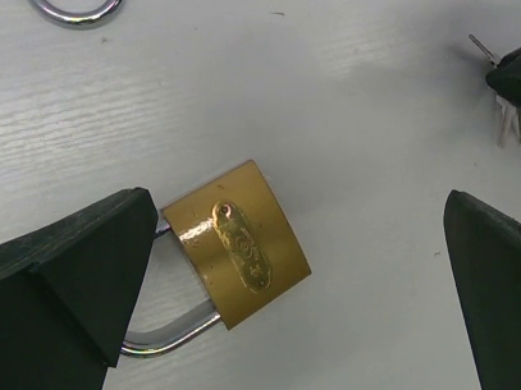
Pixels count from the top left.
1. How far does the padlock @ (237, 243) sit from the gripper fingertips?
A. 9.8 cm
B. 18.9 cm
A. 9.8 cm
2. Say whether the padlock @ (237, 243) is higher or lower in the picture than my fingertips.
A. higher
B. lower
B. lower
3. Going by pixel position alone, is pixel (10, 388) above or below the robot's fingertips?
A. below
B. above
A. below
